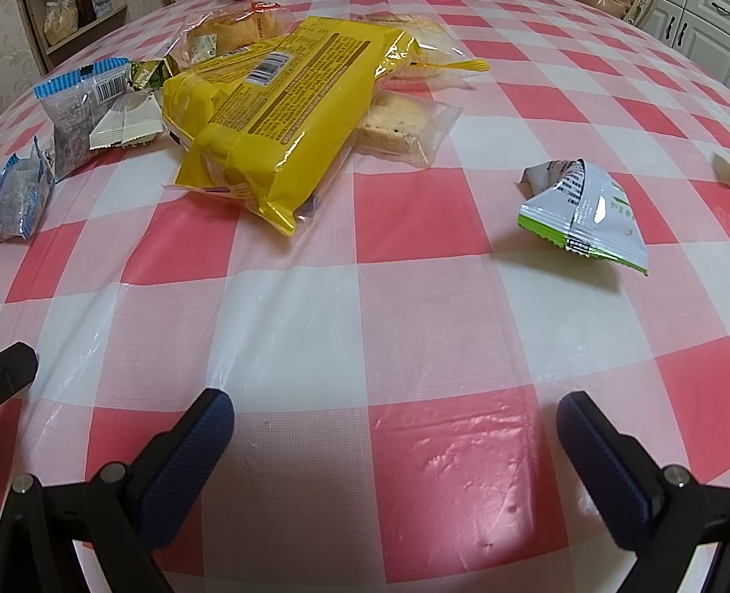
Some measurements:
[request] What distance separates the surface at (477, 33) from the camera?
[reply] approximately 35.4 cm
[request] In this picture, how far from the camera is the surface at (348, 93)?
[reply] approximately 16.4 cm
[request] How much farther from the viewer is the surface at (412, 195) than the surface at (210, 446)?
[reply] approximately 9.0 cm
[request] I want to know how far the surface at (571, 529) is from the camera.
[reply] approximately 9.6 cm
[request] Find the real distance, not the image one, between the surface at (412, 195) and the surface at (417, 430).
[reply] approximately 11.8 cm
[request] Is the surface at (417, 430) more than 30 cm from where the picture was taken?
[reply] no
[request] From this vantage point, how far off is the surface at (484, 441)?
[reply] approximately 11.8 cm
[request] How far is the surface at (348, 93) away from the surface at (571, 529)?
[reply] approximately 20.4 cm
